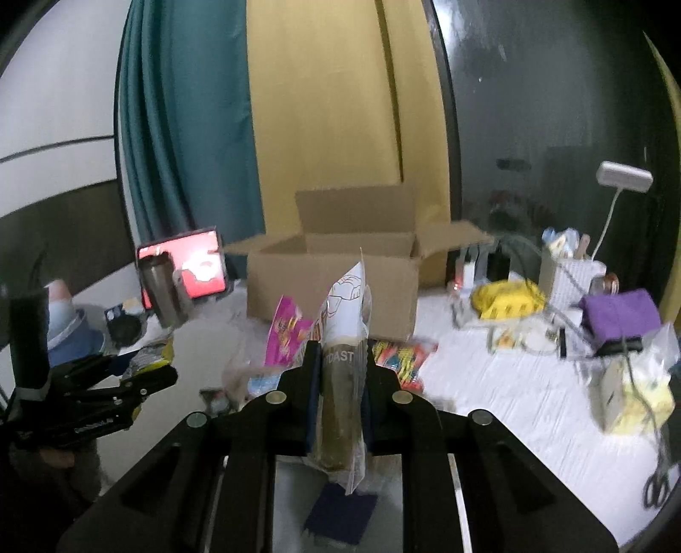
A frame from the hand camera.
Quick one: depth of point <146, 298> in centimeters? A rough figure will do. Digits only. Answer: 53
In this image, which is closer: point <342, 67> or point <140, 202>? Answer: point <342, 67>
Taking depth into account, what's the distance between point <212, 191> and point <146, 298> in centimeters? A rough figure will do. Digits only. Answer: 32
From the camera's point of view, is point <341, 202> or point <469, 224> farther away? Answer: point <341, 202>
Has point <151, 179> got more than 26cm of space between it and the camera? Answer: yep
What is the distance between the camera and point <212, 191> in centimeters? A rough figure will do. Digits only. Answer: 59
